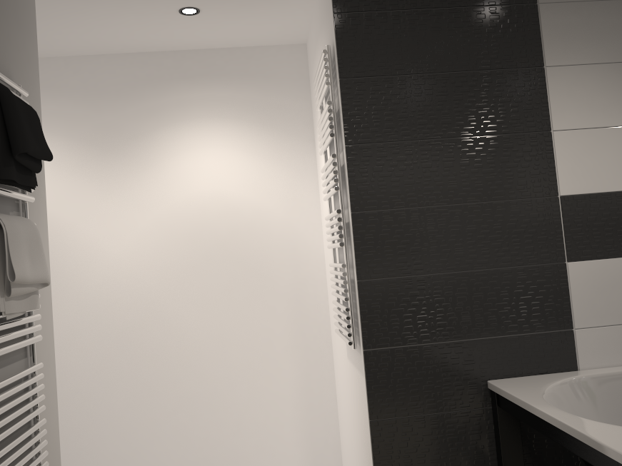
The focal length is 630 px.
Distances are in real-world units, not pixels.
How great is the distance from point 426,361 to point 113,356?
1930mm

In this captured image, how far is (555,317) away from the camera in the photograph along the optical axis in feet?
8.67

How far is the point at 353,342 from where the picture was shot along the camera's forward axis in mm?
2634

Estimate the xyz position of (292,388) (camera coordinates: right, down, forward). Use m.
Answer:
(-0.11, 0.91, 3.73)

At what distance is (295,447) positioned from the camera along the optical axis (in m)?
3.72

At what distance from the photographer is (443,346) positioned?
260 cm

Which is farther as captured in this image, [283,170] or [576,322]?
[283,170]

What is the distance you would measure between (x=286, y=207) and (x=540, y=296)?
1629 millimetres

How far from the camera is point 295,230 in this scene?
376cm

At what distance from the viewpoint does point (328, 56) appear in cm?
267

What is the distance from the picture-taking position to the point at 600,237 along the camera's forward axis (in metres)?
2.67

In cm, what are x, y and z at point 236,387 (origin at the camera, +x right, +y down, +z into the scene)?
(-43, 89, 370)

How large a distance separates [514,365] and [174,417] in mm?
1994

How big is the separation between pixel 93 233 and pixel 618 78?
284 centimetres

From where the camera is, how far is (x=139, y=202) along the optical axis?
370 centimetres

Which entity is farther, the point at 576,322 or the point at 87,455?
the point at 87,455

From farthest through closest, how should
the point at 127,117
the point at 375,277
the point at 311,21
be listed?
1. the point at 127,117
2. the point at 311,21
3. the point at 375,277

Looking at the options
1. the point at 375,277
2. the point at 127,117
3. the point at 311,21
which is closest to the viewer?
the point at 375,277

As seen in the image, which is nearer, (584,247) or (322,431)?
(584,247)

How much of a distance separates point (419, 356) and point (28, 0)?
2.04 metres

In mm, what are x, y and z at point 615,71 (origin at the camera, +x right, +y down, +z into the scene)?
(1321, -702, 2708)

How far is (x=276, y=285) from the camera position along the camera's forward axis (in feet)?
12.3

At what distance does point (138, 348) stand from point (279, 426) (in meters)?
0.93
